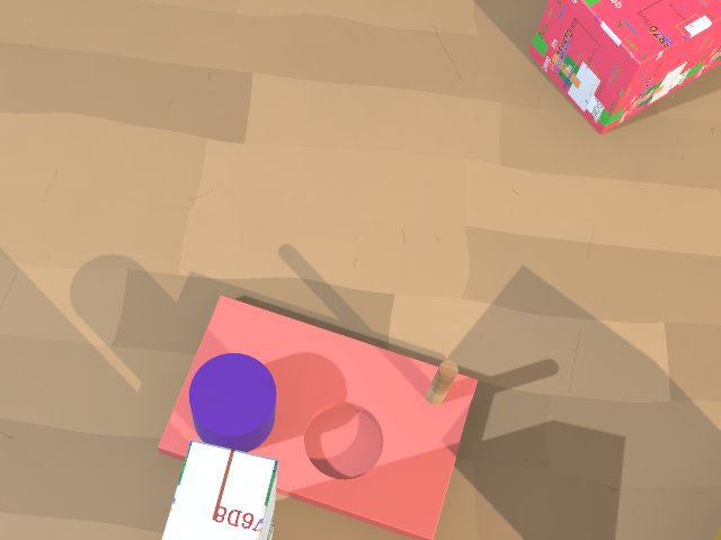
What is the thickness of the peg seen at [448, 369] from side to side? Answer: ~0.9 cm.
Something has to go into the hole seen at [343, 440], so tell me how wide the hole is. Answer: ~3.7 cm.
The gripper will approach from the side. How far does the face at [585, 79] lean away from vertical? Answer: ~0 deg.
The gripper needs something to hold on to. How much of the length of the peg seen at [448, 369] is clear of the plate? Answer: ~4.0 cm.
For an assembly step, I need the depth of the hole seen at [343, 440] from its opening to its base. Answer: ~0.8 cm.
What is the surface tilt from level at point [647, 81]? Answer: ~90 deg.
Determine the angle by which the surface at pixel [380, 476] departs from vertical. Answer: ~90 deg.
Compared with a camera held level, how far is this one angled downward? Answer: ~65 deg.
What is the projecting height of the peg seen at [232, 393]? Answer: ~3.2 cm.
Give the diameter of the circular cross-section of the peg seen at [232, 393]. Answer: ~3.8 cm.
